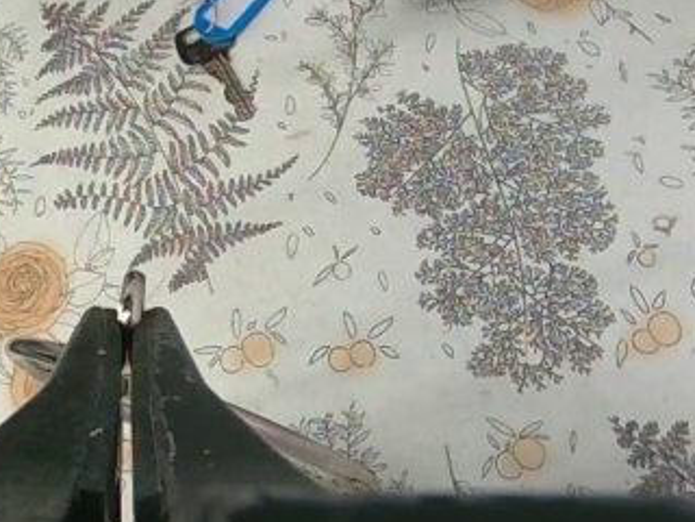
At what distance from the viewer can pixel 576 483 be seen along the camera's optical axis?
1.046 ft

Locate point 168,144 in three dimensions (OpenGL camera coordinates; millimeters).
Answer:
(-73, 47, -375)

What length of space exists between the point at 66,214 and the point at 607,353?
203 mm

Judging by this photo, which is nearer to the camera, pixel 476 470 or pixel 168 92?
pixel 476 470

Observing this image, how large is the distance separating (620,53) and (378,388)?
15.3cm

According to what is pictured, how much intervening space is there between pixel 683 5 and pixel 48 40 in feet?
0.831

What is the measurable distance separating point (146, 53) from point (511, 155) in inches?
6.06

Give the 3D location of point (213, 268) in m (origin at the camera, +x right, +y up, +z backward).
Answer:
(-0.051, -0.003, -0.354)

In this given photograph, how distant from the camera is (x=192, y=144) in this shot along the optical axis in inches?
14.72

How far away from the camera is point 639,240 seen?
1.132ft

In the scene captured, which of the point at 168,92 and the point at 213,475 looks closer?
the point at 213,475

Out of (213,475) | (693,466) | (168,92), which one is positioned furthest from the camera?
(168,92)

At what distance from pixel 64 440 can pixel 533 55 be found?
12.45 inches

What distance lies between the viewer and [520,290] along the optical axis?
0.342m

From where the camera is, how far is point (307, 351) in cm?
34.0

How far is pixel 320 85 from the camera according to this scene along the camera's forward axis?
378 mm

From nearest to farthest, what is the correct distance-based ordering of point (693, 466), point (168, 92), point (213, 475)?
point (213, 475), point (693, 466), point (168, 92)

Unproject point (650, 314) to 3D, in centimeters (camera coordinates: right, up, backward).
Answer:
(9.5, -1.7, -33.6)

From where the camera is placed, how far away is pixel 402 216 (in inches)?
14.00

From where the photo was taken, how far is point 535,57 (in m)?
0.374

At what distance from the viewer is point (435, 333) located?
33.9cm

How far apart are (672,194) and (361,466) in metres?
0.141
